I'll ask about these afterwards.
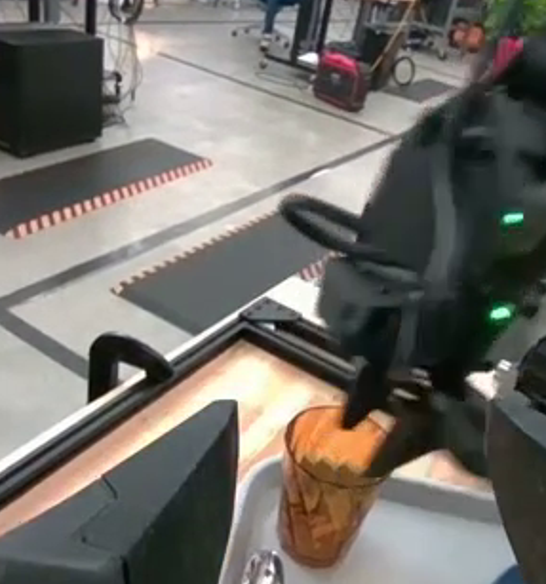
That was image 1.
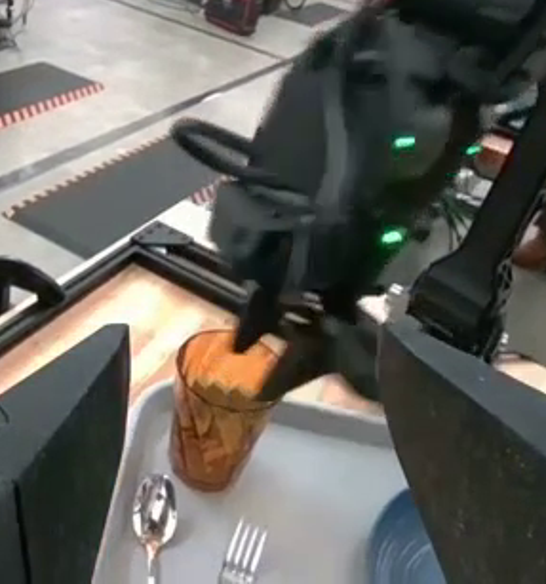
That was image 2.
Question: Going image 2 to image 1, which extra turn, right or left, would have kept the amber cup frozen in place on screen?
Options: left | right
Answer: right

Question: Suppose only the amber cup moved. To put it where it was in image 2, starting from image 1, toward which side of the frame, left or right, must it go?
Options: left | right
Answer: left

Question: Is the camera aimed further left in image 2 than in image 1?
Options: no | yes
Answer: no

